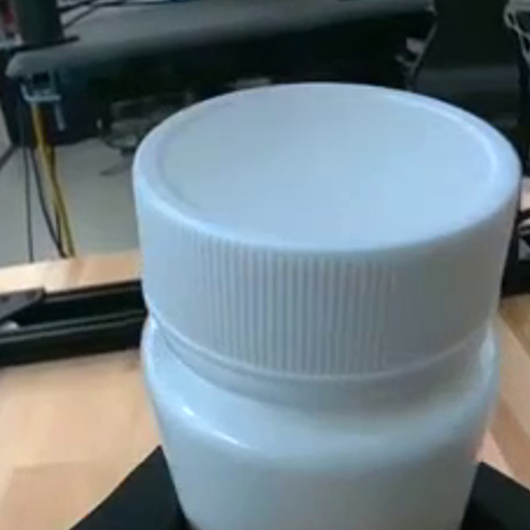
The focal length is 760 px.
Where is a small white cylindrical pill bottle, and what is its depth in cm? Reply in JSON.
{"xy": [323, 365], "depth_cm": 6.2}
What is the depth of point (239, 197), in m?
0.06
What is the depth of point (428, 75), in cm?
44.4
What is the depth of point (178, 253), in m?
0.06
